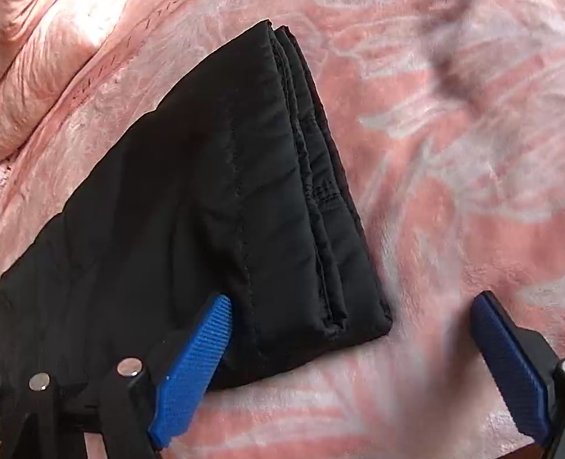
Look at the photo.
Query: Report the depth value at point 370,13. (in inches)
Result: Approx. 7.3 in.
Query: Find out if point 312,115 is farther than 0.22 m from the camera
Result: No.
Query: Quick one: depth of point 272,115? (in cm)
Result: Approx. 14.9 cm.
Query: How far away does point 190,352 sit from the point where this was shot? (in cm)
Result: Approx. 9.2 cm.
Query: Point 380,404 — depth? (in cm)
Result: Approx. 10.9 cm.
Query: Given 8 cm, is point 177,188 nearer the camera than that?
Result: No.
